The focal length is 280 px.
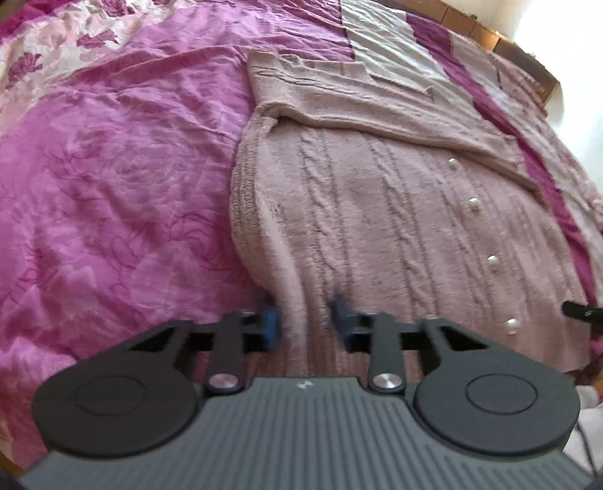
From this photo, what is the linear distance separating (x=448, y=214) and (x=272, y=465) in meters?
0.261

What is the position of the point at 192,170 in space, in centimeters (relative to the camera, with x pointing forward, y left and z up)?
(19.8, 8.6, 4.7)

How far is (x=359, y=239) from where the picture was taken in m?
0.202

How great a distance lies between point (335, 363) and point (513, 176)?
40.5 centimetres

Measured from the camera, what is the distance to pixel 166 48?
1.091 ft

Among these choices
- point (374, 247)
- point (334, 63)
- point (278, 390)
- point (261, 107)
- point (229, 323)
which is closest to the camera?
point (278, 390)

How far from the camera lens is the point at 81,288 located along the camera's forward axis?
0.126 meters

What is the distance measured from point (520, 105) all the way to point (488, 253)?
991 millimetres

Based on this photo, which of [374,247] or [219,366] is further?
[374,247]

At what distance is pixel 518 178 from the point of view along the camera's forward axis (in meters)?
0.346

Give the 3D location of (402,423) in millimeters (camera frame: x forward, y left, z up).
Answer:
(45, -20, -39)

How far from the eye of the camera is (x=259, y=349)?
8.9 centimetres

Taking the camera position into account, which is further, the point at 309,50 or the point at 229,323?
the point at 309,50

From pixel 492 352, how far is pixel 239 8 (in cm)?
85.3

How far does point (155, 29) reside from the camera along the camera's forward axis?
0.383 meters

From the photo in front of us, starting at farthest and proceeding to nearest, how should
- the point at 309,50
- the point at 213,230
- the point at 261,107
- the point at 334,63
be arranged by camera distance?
the point at 309,50 → the point at 334,63 → the point at 261,107 → the point at 213,230

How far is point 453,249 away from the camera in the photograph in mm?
222

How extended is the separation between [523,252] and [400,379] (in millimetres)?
302

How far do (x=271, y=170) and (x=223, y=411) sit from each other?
0.612ft

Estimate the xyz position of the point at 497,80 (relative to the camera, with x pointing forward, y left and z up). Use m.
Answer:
(0.823, -0.791, 0.621)

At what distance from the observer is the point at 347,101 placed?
0.317m

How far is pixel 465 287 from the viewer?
0.203m

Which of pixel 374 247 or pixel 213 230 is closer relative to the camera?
pixel 213 230
